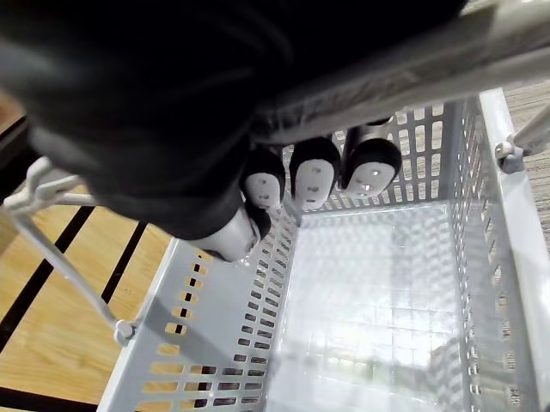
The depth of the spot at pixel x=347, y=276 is 0.32m.
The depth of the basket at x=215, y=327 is 0.25m.
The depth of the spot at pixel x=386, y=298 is 0.29m.
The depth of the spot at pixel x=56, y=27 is 0.04m.
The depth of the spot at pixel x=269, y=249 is 0.33m.
